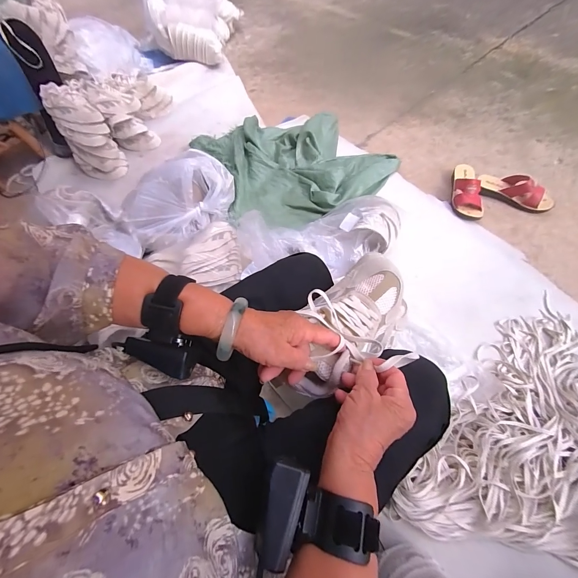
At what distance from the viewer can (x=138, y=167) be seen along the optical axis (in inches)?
52.16

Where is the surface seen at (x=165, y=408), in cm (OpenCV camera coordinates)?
(-11.7, 11.3, 27.3)

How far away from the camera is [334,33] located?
158.3 cm

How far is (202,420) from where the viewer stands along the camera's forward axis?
0.934 ft

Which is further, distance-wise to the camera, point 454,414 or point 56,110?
point 56,110

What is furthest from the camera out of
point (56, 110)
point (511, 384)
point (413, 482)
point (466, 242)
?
point (56, 110)

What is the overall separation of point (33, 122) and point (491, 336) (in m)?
2.169

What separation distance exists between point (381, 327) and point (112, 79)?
1.586 metres

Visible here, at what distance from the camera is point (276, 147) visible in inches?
45.42

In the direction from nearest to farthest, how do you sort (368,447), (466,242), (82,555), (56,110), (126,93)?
(82,555) < (368,447) < (466,242) < (56,110) < (126,93)

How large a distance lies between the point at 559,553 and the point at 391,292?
0.671m

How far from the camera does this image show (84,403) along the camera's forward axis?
177mm

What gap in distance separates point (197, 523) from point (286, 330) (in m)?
0.162

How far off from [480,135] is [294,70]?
914 millimetres

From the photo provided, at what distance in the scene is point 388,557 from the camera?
532 mm

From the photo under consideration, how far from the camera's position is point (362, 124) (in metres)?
1.195

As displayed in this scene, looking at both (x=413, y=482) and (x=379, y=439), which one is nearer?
(x=379, y=439)

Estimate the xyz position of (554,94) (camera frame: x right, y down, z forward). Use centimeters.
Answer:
(112.5, -82.5, 121.8)

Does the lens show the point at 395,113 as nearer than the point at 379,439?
No

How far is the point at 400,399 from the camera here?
27.5 centimetres

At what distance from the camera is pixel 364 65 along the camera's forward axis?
1.382 m

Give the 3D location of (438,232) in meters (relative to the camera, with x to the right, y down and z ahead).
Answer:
(0.480, -0.183, 0.924)

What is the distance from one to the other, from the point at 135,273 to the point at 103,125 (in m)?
1.211
